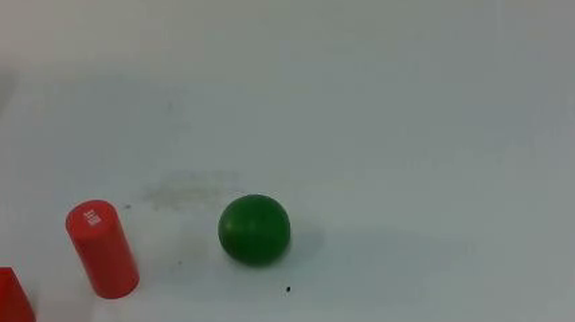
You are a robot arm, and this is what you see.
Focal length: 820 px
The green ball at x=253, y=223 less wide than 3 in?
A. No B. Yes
B

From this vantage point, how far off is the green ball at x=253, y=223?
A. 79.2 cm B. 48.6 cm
B

